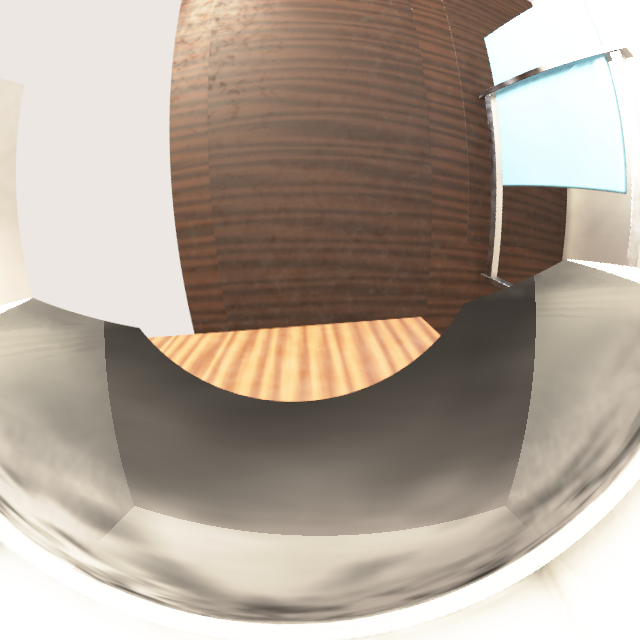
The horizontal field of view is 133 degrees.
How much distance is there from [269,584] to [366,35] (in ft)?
4.198

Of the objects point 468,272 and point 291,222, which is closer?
point 291,222

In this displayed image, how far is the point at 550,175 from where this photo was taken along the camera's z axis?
54.8 centimetres

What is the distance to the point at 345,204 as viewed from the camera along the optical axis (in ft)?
2.920

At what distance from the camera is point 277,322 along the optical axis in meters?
1.036

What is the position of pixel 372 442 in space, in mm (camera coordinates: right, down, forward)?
(4, 10, 22)

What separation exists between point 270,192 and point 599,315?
37.72 inches

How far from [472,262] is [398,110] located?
2.210 ft

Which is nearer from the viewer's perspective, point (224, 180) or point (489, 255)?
point (224, 180)

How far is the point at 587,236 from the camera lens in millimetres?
837

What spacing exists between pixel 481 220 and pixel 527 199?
0.312 m

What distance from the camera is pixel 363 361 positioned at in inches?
19.96

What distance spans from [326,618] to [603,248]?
154.9 centimetres

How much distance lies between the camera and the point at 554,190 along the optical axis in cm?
89.5

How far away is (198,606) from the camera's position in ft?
0.210

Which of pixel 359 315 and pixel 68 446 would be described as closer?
pixel 68 446

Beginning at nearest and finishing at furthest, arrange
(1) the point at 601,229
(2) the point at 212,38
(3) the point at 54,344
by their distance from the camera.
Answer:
1. (3) the point at 54,344
2. (2) the point at 212,38
3. (1) the point at 601,229

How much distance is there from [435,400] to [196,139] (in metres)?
1.060

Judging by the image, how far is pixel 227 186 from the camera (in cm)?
82.7

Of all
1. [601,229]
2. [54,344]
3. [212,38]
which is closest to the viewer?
[54,344]

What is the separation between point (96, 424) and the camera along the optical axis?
19 mm

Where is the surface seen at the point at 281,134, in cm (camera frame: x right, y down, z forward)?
(-13.0, -62.6, 77.5)

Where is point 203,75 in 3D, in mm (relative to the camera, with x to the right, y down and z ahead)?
(-418, -878, 644)
